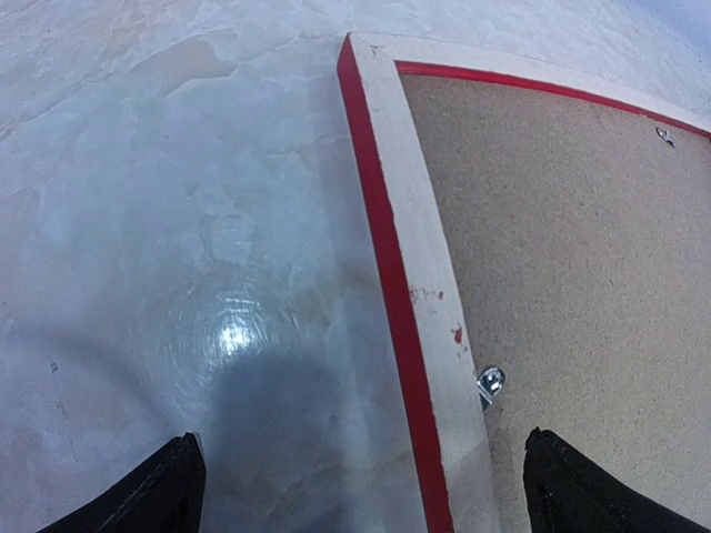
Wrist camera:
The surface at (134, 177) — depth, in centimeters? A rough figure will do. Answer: 12
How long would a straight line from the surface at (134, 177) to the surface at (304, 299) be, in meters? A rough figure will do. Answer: 0.07
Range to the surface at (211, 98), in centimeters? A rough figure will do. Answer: 13
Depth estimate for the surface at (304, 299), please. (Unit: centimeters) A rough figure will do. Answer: 12
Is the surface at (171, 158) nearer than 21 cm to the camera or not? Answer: Yes
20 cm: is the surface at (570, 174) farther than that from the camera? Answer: No
